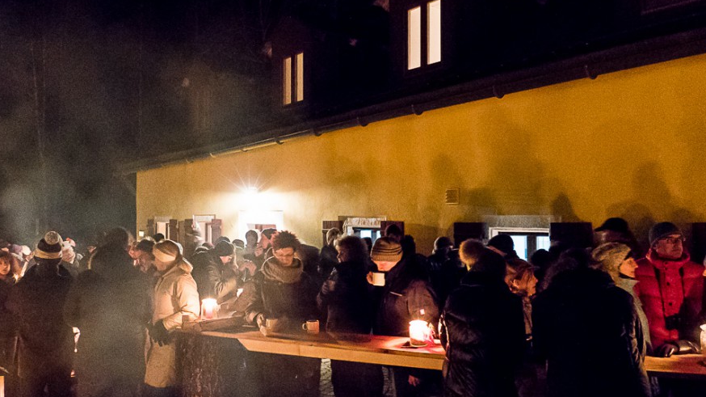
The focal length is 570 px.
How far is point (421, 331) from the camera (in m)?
4.723
